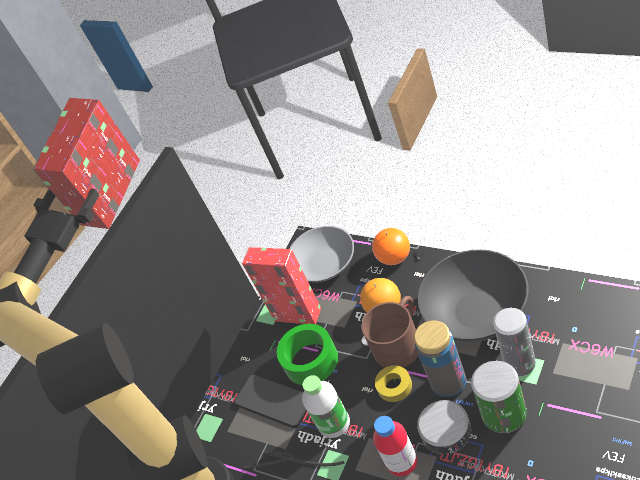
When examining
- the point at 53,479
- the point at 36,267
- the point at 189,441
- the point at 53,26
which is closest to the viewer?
the point at 189,441

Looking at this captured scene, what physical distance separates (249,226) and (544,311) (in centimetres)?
174.0

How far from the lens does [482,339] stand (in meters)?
1.578

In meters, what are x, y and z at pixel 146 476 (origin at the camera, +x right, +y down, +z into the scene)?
(-0.270, 0.368, 1.439)

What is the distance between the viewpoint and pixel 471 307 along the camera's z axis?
167.9 centimetres

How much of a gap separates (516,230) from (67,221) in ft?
5.326

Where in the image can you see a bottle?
(394, 446)

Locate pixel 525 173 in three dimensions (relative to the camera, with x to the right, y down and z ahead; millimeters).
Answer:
(672, -217, 3021)

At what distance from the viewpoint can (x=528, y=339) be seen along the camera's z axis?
1502mm

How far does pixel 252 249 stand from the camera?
167.9cm

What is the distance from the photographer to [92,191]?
1688 millimetres

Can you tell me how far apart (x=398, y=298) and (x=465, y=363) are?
175 millimetres

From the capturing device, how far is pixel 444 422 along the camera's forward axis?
1.511m

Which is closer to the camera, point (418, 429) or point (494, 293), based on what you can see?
point (418, 429)

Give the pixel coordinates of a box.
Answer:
(282,285)

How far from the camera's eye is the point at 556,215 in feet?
9.424

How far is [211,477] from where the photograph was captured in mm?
1551

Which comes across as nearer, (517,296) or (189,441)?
(189,441)

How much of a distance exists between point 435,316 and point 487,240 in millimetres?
1268
